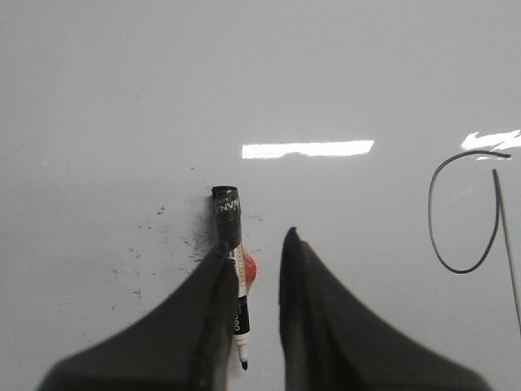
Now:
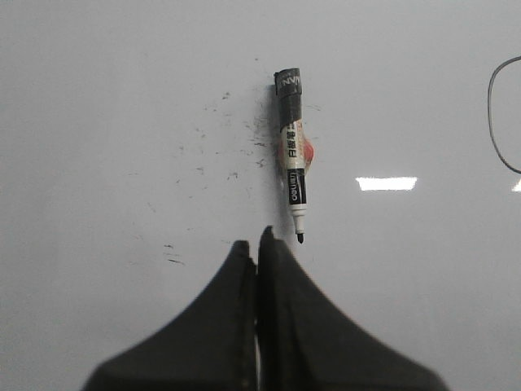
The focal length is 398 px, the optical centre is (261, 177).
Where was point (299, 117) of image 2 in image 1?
[239, 242]
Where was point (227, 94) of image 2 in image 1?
[162, 209]
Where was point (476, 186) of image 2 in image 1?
[416, 289]
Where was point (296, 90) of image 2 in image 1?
[235, 217]
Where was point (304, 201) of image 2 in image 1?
[246, 330]
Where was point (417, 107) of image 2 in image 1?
[359, 212]
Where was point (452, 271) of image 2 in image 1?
hidden
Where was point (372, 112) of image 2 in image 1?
[315, 219]
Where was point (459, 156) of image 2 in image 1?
[400, 260]
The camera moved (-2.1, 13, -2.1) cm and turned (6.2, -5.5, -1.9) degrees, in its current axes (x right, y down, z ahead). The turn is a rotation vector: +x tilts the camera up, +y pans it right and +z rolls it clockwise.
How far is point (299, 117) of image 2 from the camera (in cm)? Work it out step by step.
Match in image 1: (239, 242)
Lens distortion: small
With the camera's turn undone = (239, 242) rotated by (-6.2, 5.5, 1.9) degrees = (274, 287)
Parallax in y = 287 − 117 = 170 px
Pixels from centre = 287 − 177 = 110 px
Depth = (focal length × move down − pixels from centre × move ahead) ÷ parallax = (398 × 13 − 110 × (-2.1)) ÷ 170 = (5174 − (-231)) ÷ 170 = 5405 ÷ 170 = 31.8 cm
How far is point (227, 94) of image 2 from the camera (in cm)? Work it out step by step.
Match in image 1: (162, 209)
Lens distortion: small
With the camera's turn undone = (162, 209) rotated by (-6.2, 5.5, 1.9) degrees = (199, 249)
Parallax in y = 249 − 94 = 155 px
Pixels from centre = 249 − 177 = 72 px
Depth = (focal length × move down − pixels from centre × move ahead) ÷ parallax = (398 × 13 − 72 × (-2.1)) ÷ 155 = (5174 − (-151.2)) ÷ 155 = 5325.2 ÷ 155 = 34.4 cm
